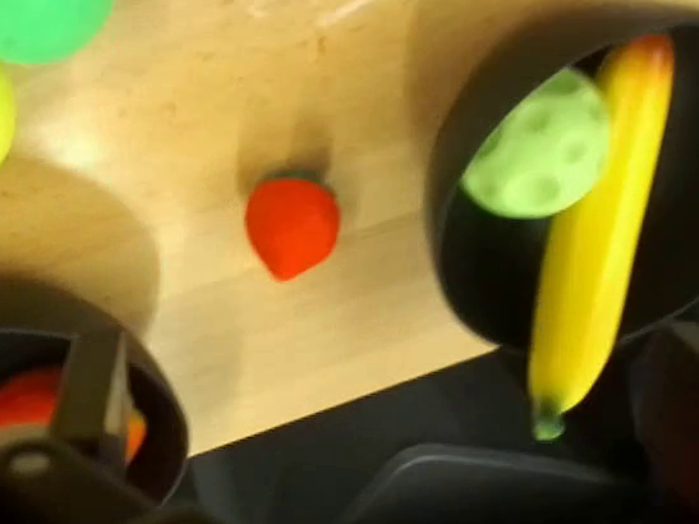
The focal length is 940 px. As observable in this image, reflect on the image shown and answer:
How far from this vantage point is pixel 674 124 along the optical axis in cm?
46.4

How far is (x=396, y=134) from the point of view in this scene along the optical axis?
43.0 centimetres

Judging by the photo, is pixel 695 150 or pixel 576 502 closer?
pixel 695 150

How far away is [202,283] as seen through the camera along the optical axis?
1.475 feet

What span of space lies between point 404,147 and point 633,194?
9.9cm

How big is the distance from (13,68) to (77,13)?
7.3 centimetres

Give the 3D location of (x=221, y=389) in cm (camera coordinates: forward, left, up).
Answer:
(49.9, 7.0, -6.9)

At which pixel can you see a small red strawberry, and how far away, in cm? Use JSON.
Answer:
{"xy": [293, 226], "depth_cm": 40.3}

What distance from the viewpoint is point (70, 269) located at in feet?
1.387

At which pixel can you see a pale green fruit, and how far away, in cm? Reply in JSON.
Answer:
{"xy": [538, 147], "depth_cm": 36.9}

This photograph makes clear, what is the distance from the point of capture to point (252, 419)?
519 mm

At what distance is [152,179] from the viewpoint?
15.97 inches

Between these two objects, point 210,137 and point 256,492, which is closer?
point 210,137

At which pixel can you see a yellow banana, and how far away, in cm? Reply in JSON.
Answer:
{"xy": [598, 243], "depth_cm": 41.9}

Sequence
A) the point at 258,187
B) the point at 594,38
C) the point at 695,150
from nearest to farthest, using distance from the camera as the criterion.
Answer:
the point at 594,38 → the point at 258,187 → the point at 695,150

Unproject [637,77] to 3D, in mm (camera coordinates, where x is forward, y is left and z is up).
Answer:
(401, -114, 74)

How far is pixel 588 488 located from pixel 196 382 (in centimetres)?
107.8

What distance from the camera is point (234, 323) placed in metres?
0.471

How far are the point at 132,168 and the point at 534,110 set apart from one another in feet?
0.544

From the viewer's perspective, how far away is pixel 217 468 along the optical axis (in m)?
1.346
